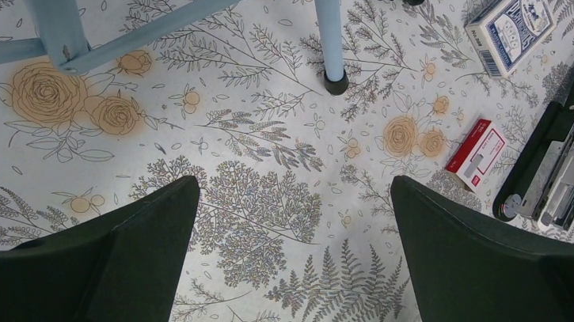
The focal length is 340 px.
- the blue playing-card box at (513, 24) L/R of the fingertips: right
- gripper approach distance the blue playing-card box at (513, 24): 0.21 m
